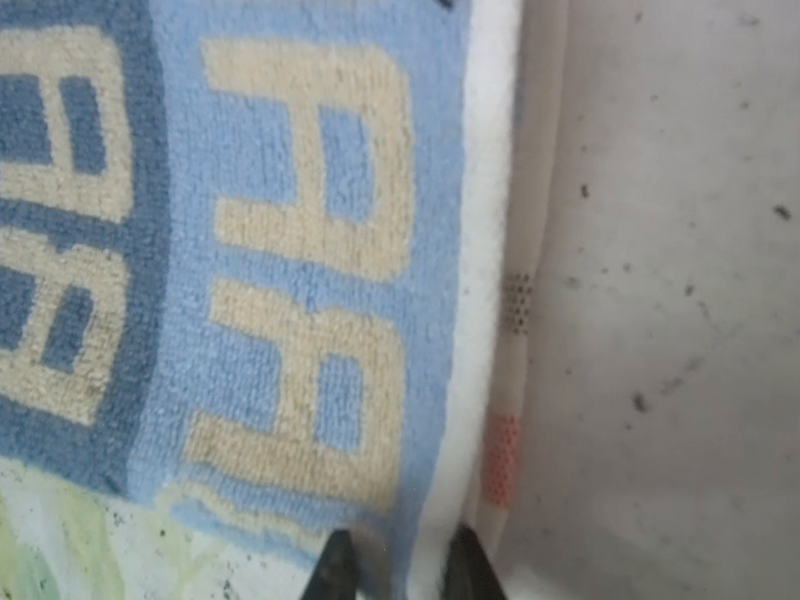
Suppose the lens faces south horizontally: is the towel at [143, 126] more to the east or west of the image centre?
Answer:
east
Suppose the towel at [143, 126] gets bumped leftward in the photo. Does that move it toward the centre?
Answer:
no
